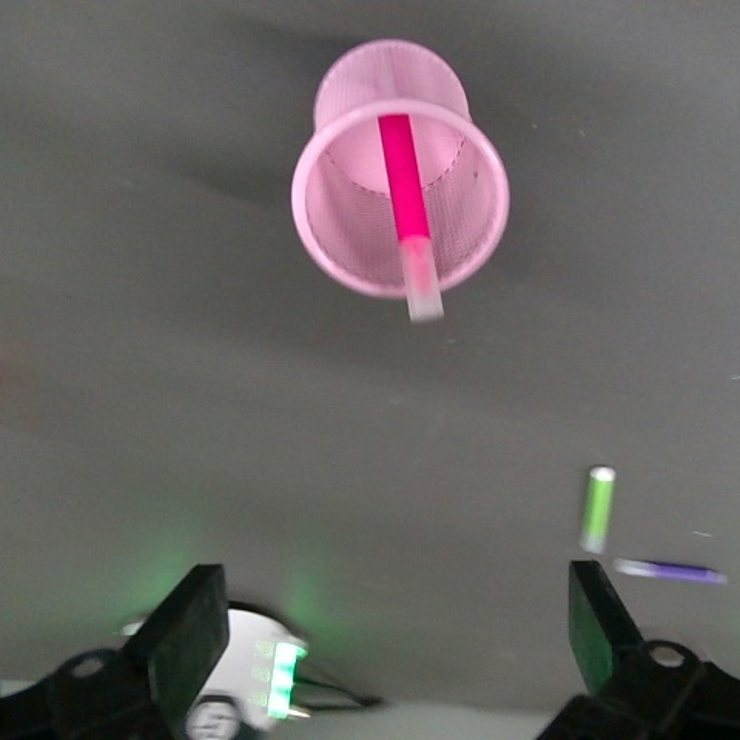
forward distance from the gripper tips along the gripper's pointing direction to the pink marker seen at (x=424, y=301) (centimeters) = 11
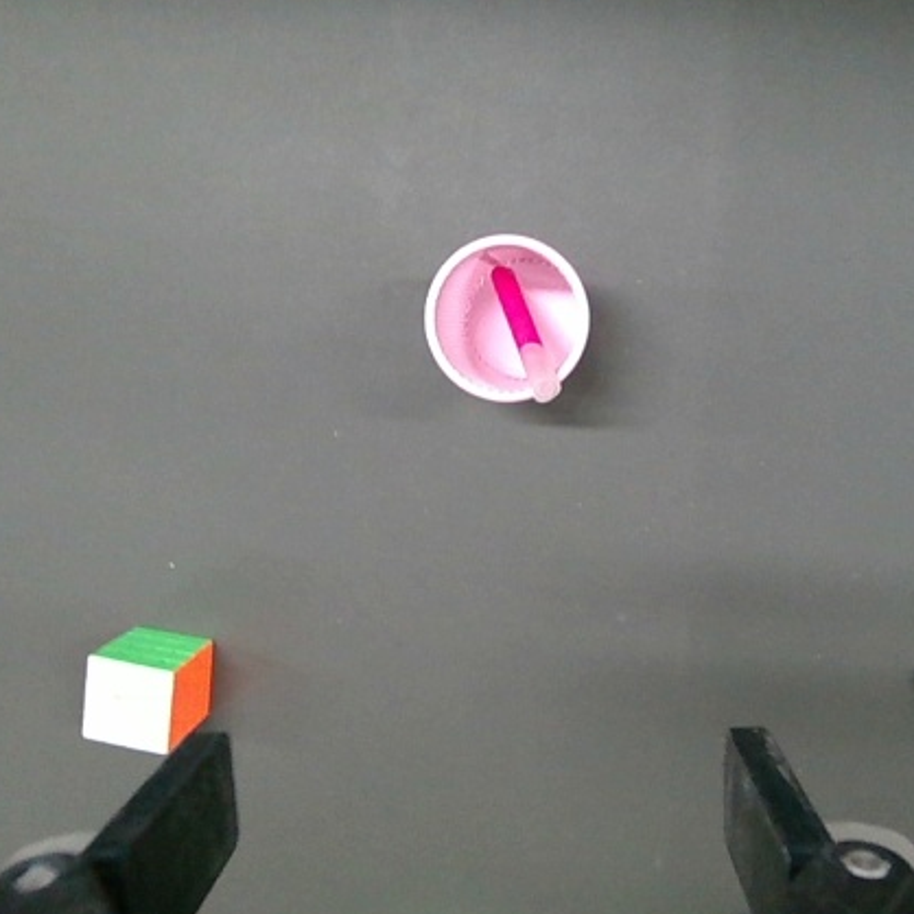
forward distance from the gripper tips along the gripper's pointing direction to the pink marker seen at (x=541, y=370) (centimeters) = 30
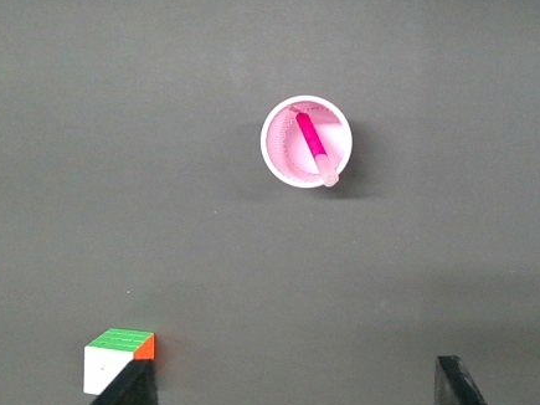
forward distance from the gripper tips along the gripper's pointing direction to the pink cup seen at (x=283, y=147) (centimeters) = 39
